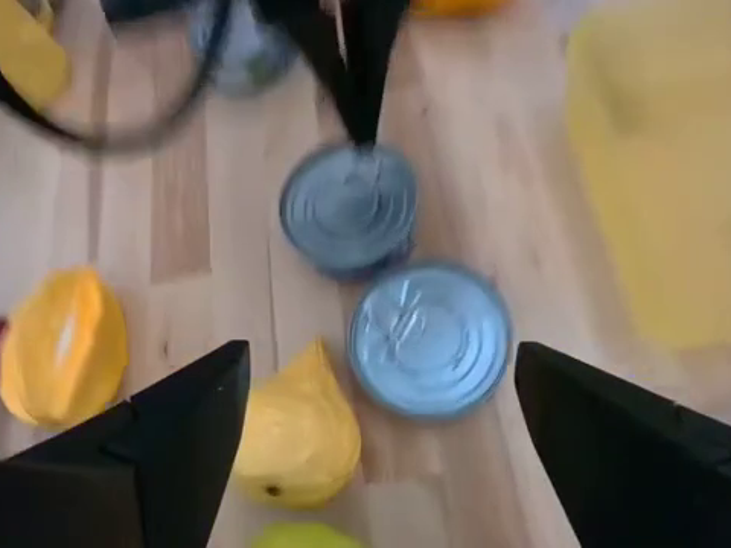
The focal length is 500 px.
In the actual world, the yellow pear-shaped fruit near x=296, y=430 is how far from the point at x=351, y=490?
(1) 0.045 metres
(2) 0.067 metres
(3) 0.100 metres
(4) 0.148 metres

2

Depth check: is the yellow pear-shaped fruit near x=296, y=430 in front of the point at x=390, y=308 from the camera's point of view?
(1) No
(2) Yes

2

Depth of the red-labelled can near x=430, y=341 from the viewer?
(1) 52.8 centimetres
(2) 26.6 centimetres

2

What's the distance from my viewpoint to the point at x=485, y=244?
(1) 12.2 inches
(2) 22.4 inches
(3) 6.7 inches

1

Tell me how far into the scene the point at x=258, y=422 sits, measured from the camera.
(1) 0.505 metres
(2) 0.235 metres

2

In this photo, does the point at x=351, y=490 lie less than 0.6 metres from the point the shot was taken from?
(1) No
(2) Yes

2

